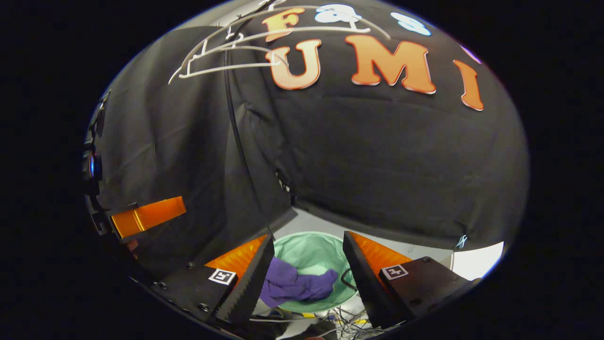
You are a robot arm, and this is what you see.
<question>Please report the distance between the lens and the spot at pixel (x=236, y=89). Use inches. Reply in plain English.</question>
<answer>28.4in or so.</answer>
<question>Is the spot at pixel (x=363, y=71) more remote from the camera than the spot at pixel (x=351, y=223)?</question>
<answer>no</answer>
<question>The spot at pixel (x=397, y=182) to the spot at pixel (x=351, y=223), how far in inches? Reply in plain English.</question>
<answer>approx 20.1in</answer>
<question>Can you tell how far the spot at pixel (x=229, y=153) is from the camera in inches? Reply in plain English.</question>
<answer>Its depth is about 32.5in.</answer>
<question>The spot at pixel (x=423, y=230) — depth in inches? Reply in plain English.</question>
<answer>Maybe 28.6in.</answer>
